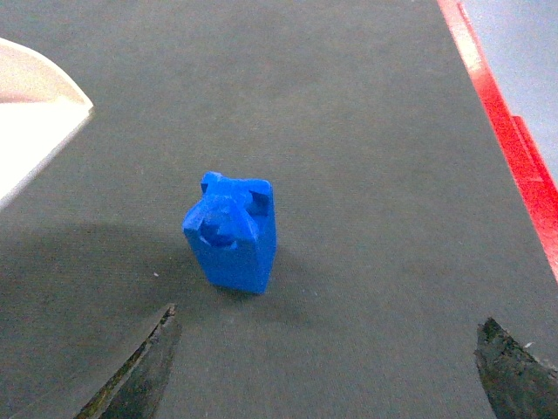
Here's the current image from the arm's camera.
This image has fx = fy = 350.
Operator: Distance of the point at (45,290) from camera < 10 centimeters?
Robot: No
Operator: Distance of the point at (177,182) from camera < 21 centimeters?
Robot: No
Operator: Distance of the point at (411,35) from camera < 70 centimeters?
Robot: Yes
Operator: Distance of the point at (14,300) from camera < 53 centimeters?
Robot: Yes
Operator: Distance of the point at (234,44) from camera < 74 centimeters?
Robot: Yes
